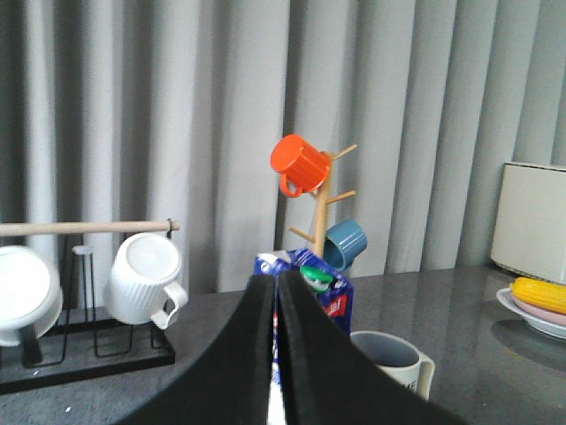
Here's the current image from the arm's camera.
**Which way would a fan aimed from the corn cob at the cup push the air, left or right as seen by the camera?**
Left

**If you covered the half of the photo that doesn't show the corn cob, which half would stay visible, right or left?**
Right

**Suppose the corn cob and the cup were shifted, keeping their distances from the camera, so it looked straight through both. Which would be in front, the corn cob or the cup?**
The cup

**In an unaltered print of this photo, which half, right or left, should you tell a friend to check for the cup?**
Left

